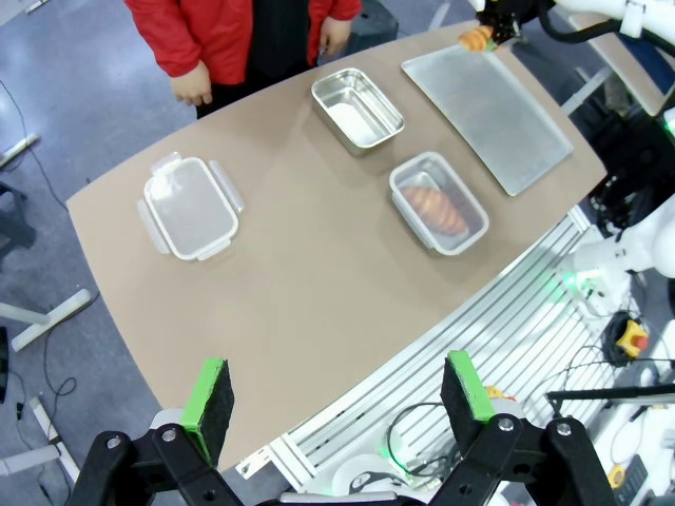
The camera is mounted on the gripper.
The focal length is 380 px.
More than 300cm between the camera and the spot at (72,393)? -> Nope
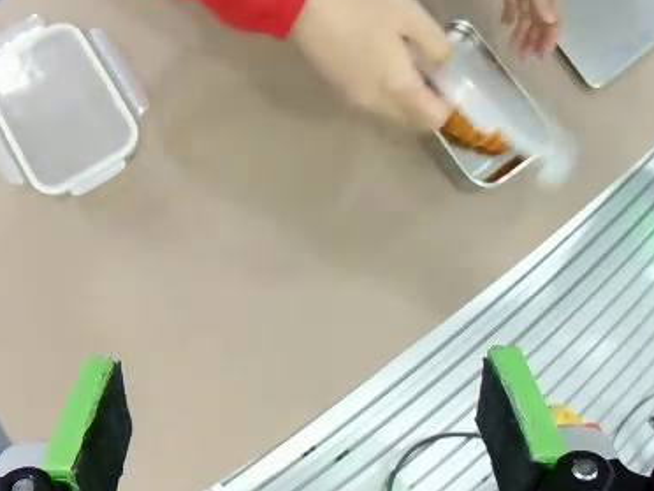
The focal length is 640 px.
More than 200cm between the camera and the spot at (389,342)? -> Nope
